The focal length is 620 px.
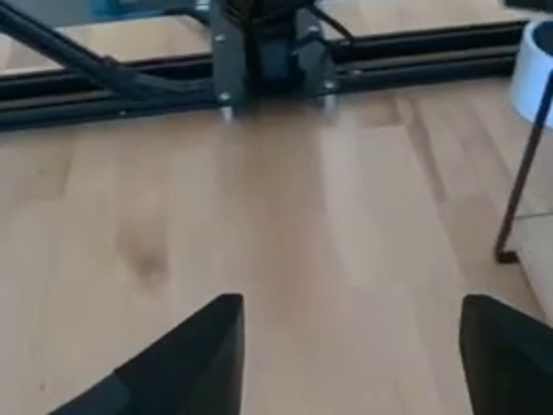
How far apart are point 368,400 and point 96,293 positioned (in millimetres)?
234

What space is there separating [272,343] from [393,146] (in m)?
0.245

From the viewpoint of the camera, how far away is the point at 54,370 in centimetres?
46.0

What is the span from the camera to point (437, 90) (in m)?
0.660

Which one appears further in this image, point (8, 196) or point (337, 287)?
point (8, 196)

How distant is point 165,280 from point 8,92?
31.6 centimetres

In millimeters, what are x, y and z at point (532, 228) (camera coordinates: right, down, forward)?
(197, 16, 465)

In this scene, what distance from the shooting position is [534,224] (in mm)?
468

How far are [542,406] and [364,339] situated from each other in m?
0.392

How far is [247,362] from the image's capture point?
45.4cm

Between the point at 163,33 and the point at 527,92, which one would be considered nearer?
the point at 527,92

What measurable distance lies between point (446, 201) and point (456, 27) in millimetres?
261

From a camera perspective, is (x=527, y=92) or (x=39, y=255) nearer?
(x=39, y=255)

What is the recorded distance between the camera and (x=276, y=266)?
513mm

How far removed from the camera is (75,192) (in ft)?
1.932

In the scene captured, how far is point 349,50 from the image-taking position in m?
0.693

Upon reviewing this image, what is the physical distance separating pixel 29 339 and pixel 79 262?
7.7 cm

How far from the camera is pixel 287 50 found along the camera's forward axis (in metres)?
0.624

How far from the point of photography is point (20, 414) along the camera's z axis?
43.8 cm

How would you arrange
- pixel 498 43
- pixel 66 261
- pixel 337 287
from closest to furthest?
pixel 337 287 < pixel 66 261 < pixel 498 43

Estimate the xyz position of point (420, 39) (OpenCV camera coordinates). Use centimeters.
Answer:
(16.2, -18.9, 69.3)

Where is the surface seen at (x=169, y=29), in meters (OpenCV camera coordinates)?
(-0.132, -0.221, 0.776)

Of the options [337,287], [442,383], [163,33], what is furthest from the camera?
[163,33]
